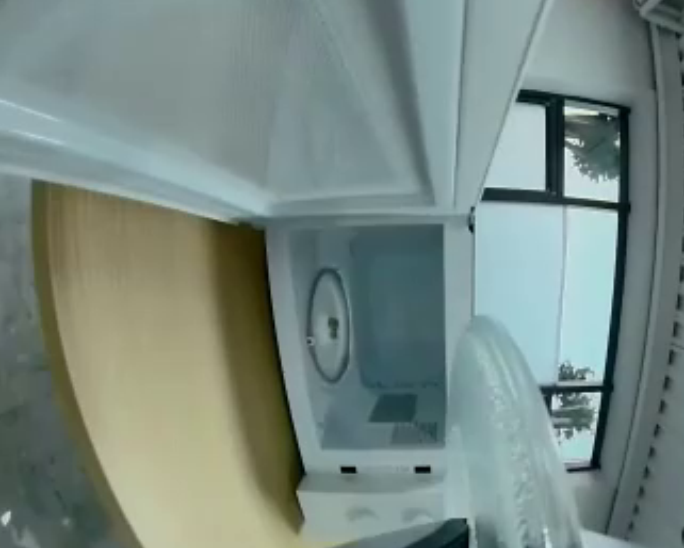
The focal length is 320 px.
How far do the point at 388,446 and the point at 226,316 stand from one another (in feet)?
0.836

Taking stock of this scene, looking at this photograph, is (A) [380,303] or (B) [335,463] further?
(A) [380,303]

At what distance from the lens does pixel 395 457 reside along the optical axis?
1.220 ft

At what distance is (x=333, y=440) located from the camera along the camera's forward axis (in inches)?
16.40

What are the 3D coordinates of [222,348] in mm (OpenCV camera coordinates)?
(-126, 71, 343)

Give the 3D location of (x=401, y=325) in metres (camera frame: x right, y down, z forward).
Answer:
(0.111, 0.096, 0.612)

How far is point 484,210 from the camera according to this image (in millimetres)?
2323

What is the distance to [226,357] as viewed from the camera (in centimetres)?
34.9

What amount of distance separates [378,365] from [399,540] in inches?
22.30

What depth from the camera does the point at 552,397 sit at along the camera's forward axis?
2.107 m

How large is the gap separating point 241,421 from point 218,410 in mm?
45

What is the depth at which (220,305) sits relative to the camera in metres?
0.346

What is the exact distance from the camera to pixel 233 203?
0.286 m

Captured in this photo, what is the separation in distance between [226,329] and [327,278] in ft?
0.661

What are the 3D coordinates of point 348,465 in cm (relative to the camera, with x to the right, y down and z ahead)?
(-0.5, 25.2, 39.1)

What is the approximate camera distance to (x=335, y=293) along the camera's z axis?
21.30 inches

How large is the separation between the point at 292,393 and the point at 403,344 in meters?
0.270

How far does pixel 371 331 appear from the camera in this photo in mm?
628

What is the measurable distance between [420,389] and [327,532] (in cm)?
30.5
